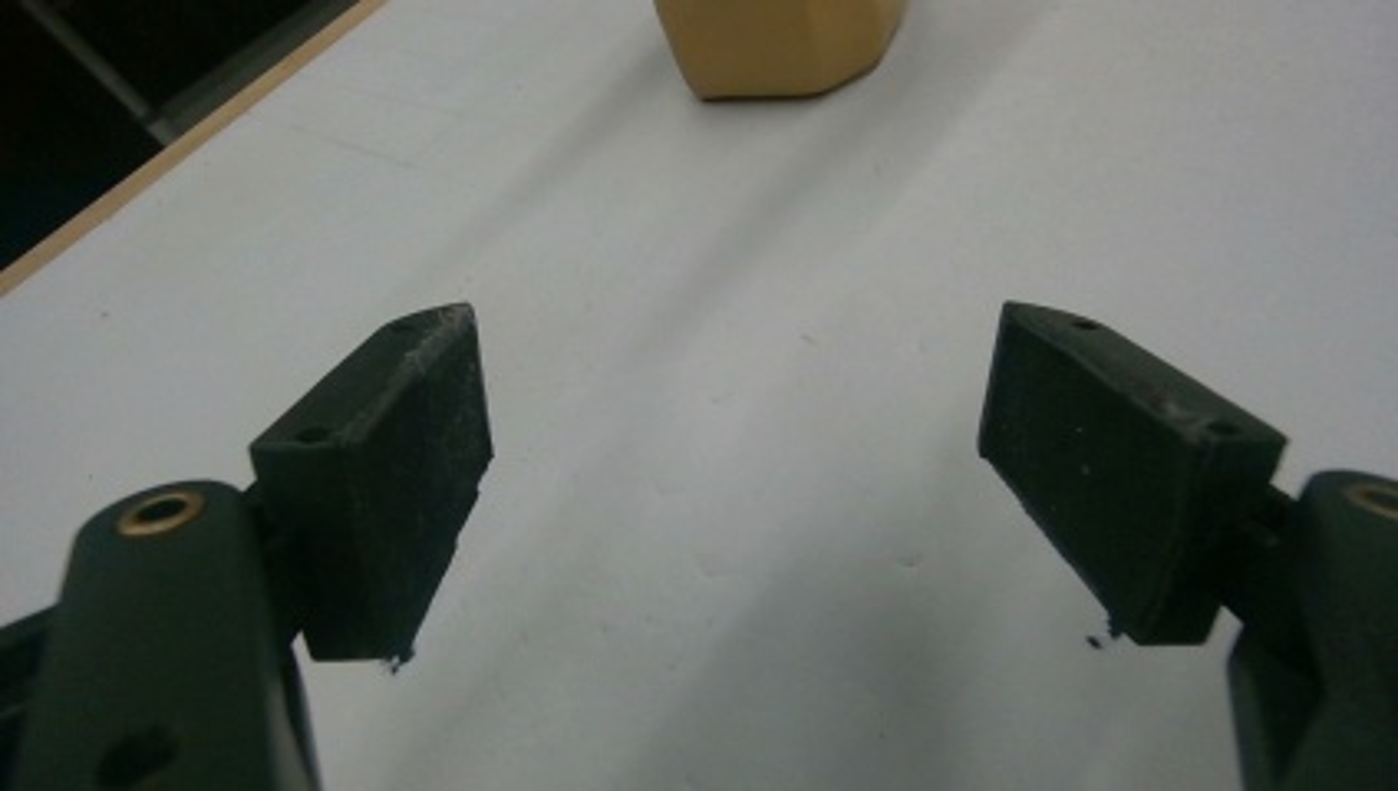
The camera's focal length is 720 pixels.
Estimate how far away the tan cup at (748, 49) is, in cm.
20.8
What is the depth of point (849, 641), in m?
0.121
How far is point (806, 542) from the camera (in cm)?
13.4
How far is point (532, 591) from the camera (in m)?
0.146
